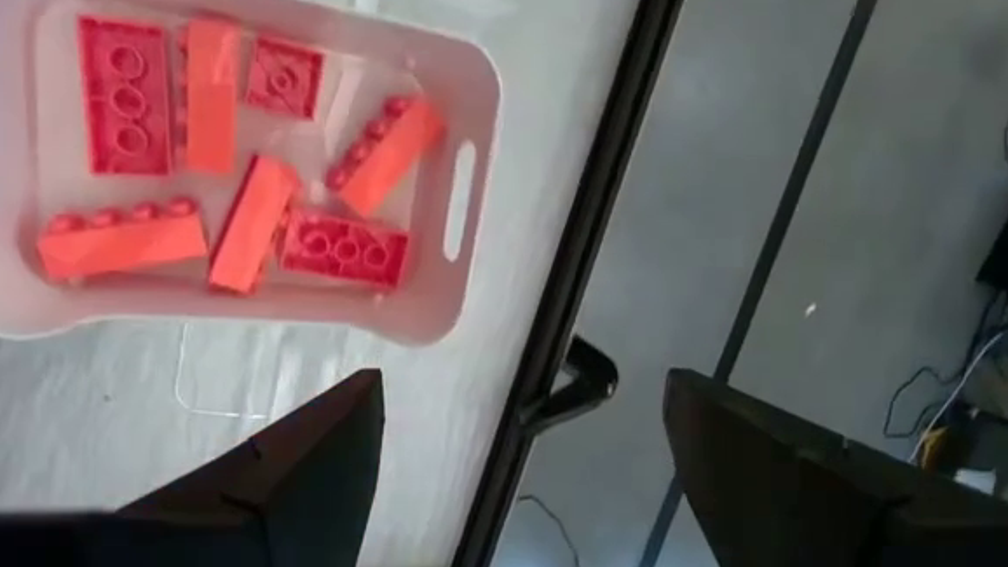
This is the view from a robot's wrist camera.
the smaller orange block seen at (403, 133) - width = 2.9 centimetres
more distant: the red block seen at (124, 60) or the smaller orange block seen at (403, 133) = the smaller orange block
length estimate for the smaller orange block seen at (403, 133) = 6.6 centimetres
est. length of the red block seen at (124, 60) = 6.3 centimetres
estimated depth of the long orange block seen at (210, 34) = 23.3 centimetres
